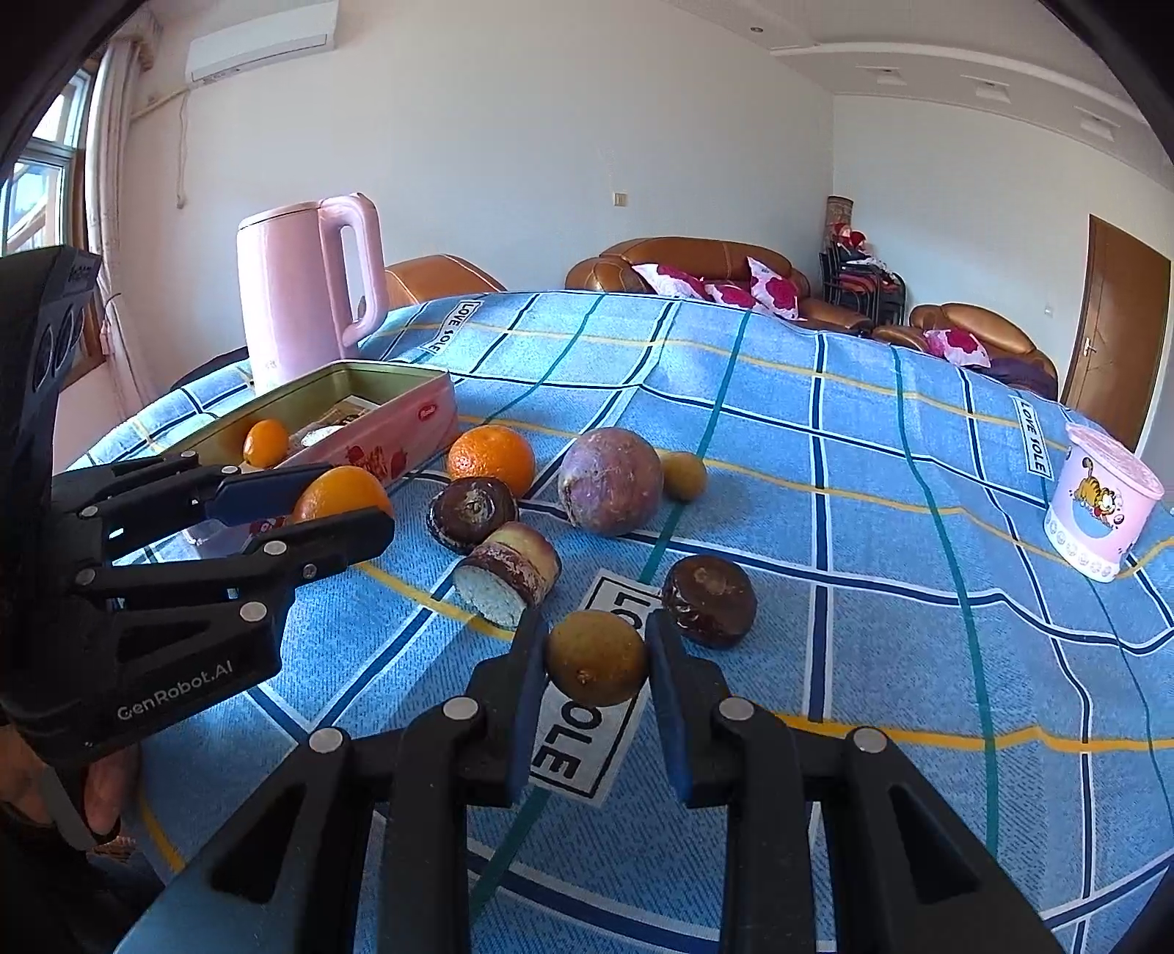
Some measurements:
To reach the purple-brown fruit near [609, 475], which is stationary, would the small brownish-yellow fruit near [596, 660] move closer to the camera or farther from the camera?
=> farther
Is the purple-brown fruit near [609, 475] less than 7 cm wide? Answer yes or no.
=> Yes.
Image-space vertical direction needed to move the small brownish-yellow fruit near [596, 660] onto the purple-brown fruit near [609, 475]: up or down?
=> up
